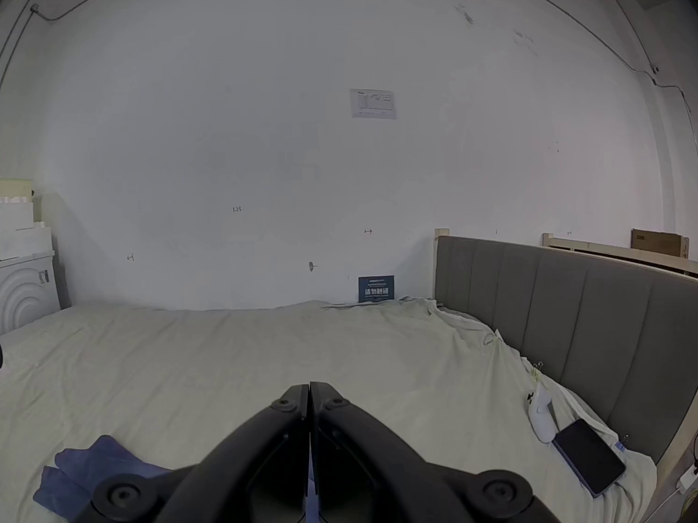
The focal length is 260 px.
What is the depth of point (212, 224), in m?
1.19
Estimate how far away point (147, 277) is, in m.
1.22
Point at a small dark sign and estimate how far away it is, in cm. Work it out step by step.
Position in the image: (371, 286)
Opposite edges: (358, 289), (393, 288)
Apparent size = √((393 - 358)² + (289 - 288)²) = 35 px
Physical size ≈ 17.4 cm
Depth = focal length · physical size / apparent size = 260 · 17.4 / 35 = 129.3 cm
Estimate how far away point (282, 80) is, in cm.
106.9
